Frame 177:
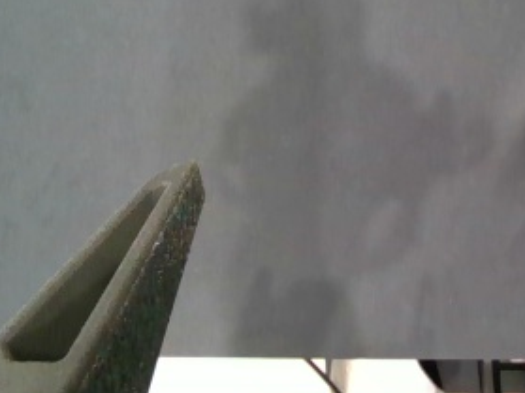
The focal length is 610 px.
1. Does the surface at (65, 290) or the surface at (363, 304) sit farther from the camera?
The surface at (363, 304), it's more distant.
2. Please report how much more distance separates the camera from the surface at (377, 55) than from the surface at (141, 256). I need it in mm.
235 millimetres farther.
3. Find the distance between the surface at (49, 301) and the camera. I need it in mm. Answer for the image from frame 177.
Approximately 92 millimetres.
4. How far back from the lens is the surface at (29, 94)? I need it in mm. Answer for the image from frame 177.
Close to 365 millimetres.
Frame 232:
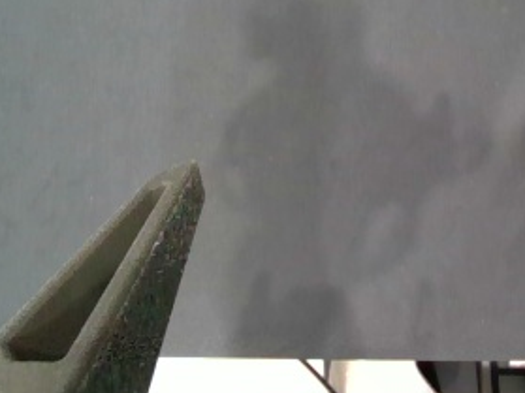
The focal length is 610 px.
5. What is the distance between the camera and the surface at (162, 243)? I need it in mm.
It's roughly 109 millimetres from the lens.
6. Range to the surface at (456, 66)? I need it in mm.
Roughly 335 millimetres.
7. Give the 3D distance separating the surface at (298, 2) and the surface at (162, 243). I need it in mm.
Just about 255 millimetres.
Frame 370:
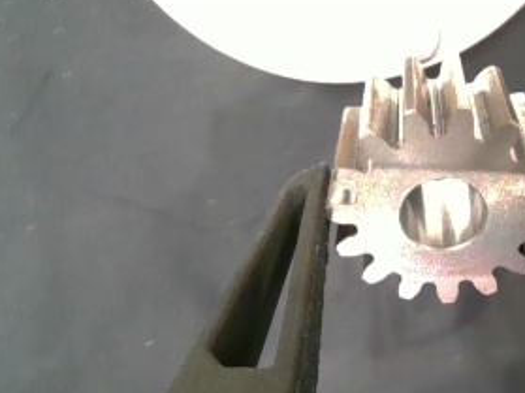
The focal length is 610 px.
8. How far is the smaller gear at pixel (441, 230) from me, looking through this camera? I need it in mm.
Around 111 millimetres.
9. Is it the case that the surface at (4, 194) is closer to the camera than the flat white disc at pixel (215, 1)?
no
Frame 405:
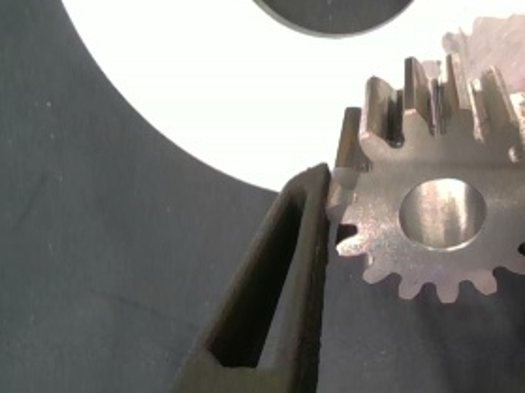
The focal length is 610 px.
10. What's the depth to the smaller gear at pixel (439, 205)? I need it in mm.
112 millimetres, roughly.
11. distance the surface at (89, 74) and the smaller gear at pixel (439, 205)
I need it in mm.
Approximately 107 millimetres.
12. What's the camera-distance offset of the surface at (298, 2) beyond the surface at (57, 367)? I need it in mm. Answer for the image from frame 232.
254 millimetres more distance.
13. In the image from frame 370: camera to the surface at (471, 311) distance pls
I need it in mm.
The surface at (471, 311) sits about 220 millimetres away.
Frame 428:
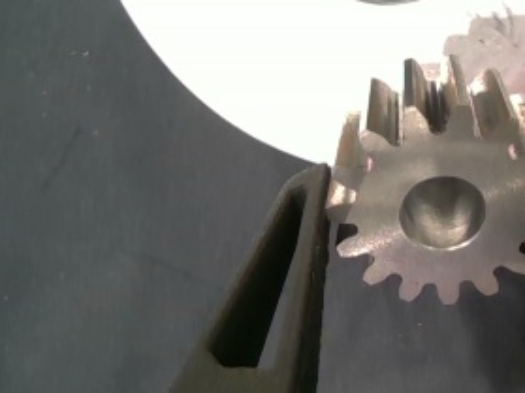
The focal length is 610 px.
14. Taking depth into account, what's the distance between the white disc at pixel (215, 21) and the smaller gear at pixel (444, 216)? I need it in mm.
~75 millimetres
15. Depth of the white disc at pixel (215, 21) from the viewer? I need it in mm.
Looks like 152 millimetres.
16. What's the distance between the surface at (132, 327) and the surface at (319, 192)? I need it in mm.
That's roughly 124 millimetres.
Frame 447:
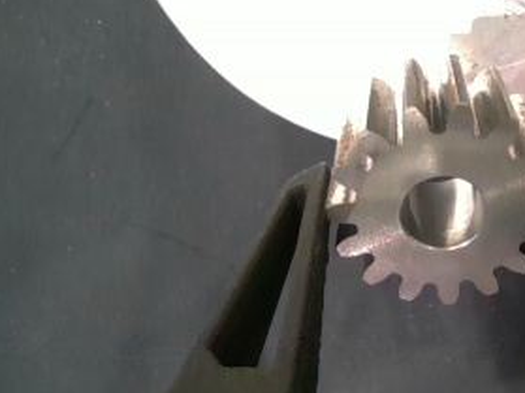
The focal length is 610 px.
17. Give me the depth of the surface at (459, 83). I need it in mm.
105 millimetres or so.
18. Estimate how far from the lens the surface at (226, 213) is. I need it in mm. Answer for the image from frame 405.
It's 186 millimetres away.
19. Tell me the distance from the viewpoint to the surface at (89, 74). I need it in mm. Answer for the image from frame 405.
It's about 176 millimetres away.
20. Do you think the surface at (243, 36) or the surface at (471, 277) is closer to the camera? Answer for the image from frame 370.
I'd say the surface at (471, 277).
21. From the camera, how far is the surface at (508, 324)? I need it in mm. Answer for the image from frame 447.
I'd estimate 182 millimetres.
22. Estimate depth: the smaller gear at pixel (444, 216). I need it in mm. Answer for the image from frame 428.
Maybe 113 millimetres.
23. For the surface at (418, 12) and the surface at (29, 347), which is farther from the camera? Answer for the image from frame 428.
It would be the surface at (29, 347).
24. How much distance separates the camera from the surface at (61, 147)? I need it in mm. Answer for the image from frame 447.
I'd say 191 millimetres.
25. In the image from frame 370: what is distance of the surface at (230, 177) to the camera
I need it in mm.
Roughly 205 millimetres.
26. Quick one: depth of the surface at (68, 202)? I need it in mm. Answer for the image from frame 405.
It's roughly 196 millimetres from the lens.
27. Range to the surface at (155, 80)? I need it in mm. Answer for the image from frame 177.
Around 355 millimetres.
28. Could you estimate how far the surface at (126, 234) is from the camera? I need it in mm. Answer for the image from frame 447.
About 201 millimetres from the camera.
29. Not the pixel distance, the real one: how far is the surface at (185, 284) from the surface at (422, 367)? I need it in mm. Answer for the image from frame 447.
I get 83 millimetres.
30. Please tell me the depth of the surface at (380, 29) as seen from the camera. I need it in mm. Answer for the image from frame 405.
The camera is 147 millimetres from the surface at (380, 29).
